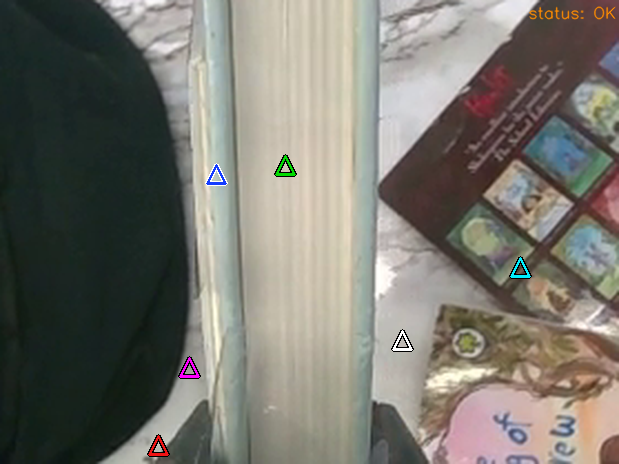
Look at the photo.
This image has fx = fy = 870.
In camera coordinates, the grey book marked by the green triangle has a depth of 8.9cm.
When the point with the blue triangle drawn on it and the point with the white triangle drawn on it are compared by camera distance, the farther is the point with the white triangle drawn on it.
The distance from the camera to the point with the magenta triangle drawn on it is 40.8cm.
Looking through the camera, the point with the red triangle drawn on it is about 40.7cm away.
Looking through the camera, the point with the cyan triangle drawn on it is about 35.6cm away.
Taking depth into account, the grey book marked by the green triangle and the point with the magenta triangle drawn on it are 33.1cm apart.
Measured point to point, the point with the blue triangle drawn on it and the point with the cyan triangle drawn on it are 28.4cm apart.
